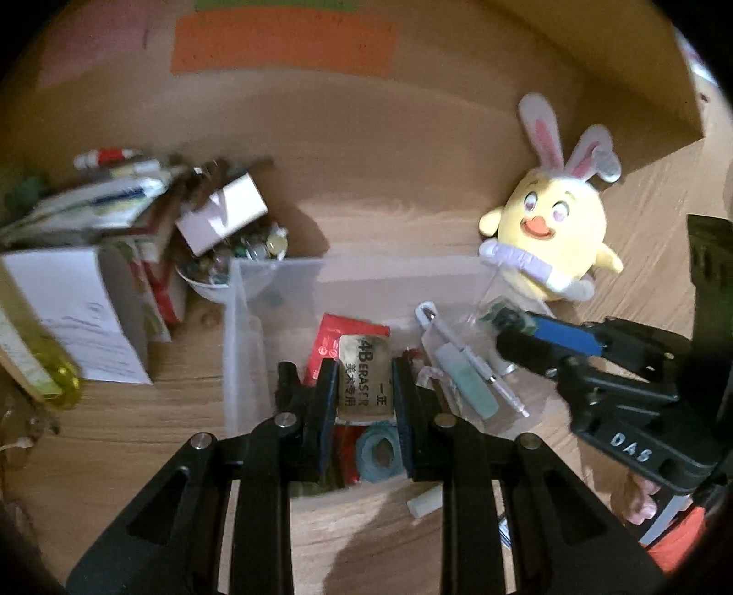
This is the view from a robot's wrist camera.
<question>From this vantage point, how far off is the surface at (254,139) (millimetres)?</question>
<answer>223 millimetres.</answer>
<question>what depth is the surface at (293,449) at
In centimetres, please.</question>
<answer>7.2 centimetres.</answer>
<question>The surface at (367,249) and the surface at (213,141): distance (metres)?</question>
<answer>0.230 metres.</answer>
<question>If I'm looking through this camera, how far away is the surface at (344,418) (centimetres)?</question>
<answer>11.4 centimetres.</answer>
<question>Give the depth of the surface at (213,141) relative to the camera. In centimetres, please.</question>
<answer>20.7 centimetres.</answer>
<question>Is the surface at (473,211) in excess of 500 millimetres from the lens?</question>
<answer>No.</answer>
